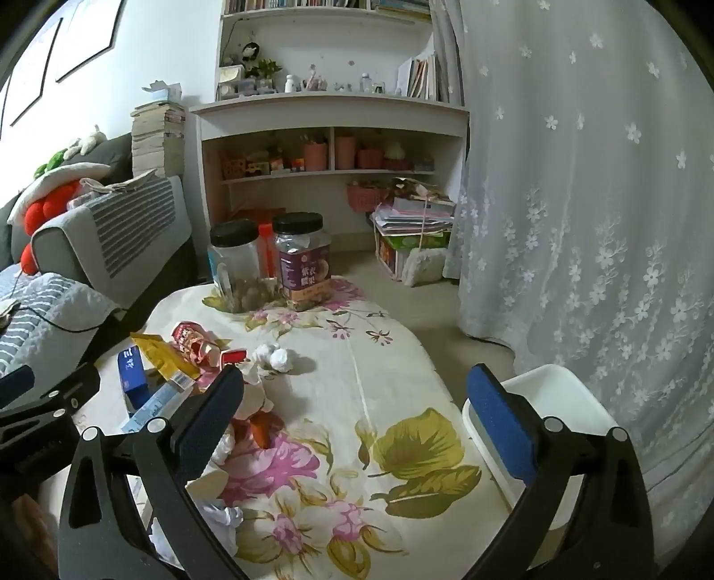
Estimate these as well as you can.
Give the depth of pixel [532, 103] relative to the camera. (Unit: cm) Format: JSON
Answer: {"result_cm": 44.1}
Give the depth of pixel [430, 141] relative to the camera. (Unit: cm) Format: JSON
Answer: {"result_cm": 115.4}
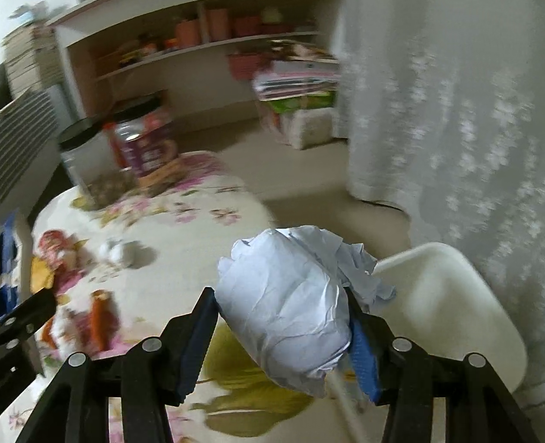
Give the depth of pixel [91, 219] relative to the camera. (Unit: cm) Format: JSON
Answer: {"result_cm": 41.2}
Give the depth of pixel [121, 280] relative to the camera. (Unit: cm) Format: JSON
Answer: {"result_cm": 31.5}
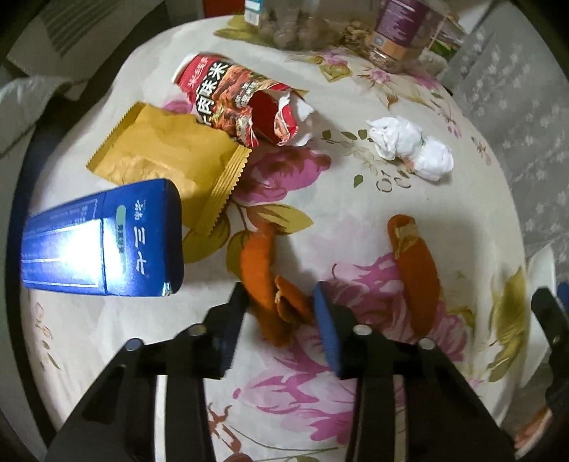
Give the depth of pixel [352, 59] relative to the camera. (Unit: cm) Format: JSON
Answer: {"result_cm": 18.4}
Give the depth of pixel [187, 263] relative to the camera. (Unit: cm) Format: JSON
Answer: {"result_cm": 12.2}
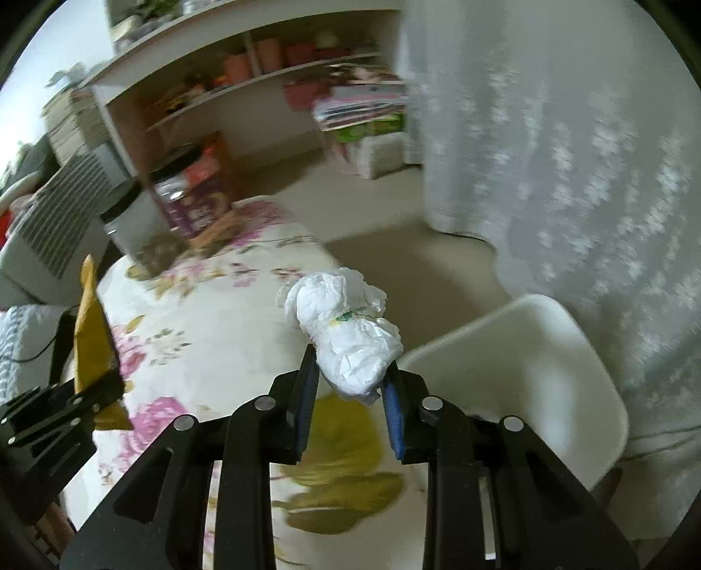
Give the depth of pixel [524, 141] relative to the camera. (Unit: cm) Format: JSON
Answer: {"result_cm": 36.2}
Give the depth of pixel [478, 222] relative to the camera. (Unit: cm) Format: JSON
Answer: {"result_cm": 61.1}
